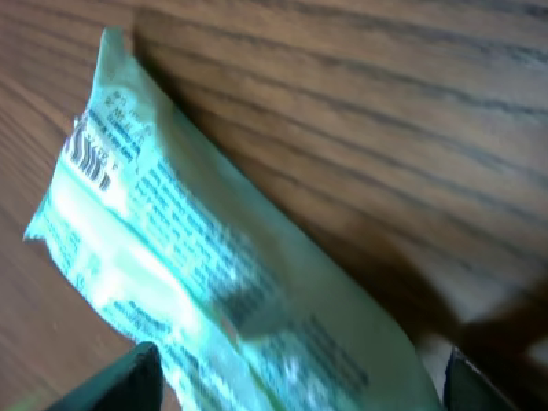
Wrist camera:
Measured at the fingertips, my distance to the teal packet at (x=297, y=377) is 4 millimetres.
